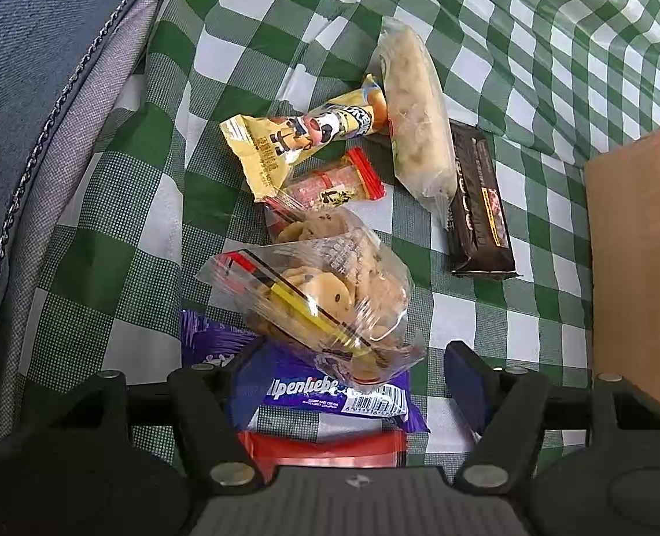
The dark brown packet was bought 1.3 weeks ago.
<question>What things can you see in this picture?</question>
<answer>There is a clear bag of cookies, a purple packet, a yellow packet, a dark brown packet, a pale item in a clear wrapper, two red packets, a brown cardboard object, denim-like fabric and black gripper jaws on a green and white checked cloth.</answer>
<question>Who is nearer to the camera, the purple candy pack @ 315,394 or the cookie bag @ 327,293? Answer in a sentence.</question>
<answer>Pretty sure it's the cookie bag.</answer>
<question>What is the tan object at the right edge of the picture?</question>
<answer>A cardboard box, partly in view</answer>
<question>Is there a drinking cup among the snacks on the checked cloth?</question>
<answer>No, there is no drinking cup in view.</answer>
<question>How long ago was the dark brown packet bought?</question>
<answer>The dark brown packet was bought 1.3 weeks ago.</answer>
